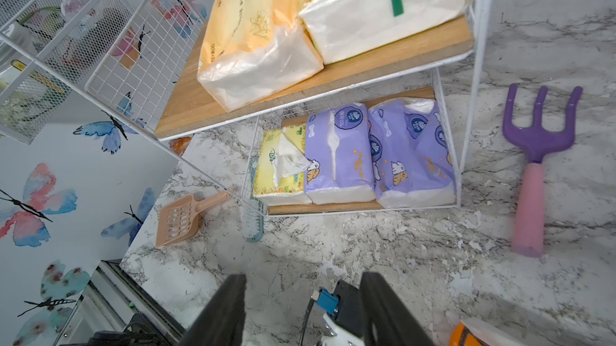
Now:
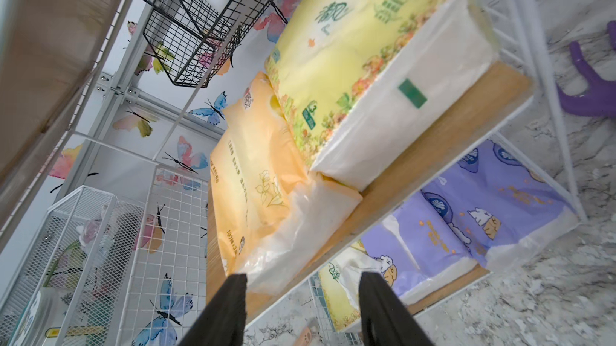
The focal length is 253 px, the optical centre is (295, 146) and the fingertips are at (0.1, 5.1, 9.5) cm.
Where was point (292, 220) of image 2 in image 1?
[267, 46]
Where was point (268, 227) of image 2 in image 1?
[246, 47]
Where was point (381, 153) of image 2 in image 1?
[352, 39]
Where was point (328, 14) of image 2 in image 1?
out of view
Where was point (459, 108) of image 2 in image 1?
[420, 37]
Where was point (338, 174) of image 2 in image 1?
[316, 34]
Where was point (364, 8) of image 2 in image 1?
out of view
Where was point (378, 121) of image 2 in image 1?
[363, 6]
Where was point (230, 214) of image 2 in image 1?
[219, 33]
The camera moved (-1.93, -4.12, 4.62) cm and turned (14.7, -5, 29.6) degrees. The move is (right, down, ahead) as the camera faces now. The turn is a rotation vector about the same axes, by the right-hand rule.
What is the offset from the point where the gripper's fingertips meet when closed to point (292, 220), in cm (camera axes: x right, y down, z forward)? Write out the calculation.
Same point in image 1: (267, 46)
Lens distortion: small, but non-square pixels can throw off triangulation
Depth by eye: about 13.7 cm
Right of the camera: about -0.2 cm
Down from the camera: about 3.7 cm
Offset = (right, down, depth) - fingertips = (-0.2, 3.7, 13.7) - (0.1, 5.1, 9.5) = (-0.3, -1.4, 4.2) cm
If I closed now, would that point be between the fingertips? no
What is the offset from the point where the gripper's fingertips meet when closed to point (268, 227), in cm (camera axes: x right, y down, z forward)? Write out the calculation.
Same point in image 1: (246, 47)
Lens distortion: small, but non-square pixels can throw off triangulation
Depth by eye: about 14.3 cm
Right of the camera: about -1.6 cm
Down from the camera: about 4.3 cm
Offset = (right, down, depth) - fingertips = (-1.6, 4.3, 14.3) - (0.1, 5.1, 9.5) = (-1.7, -0.8, 4.8) cm
If I closed now, would that point be between the fingertips? no
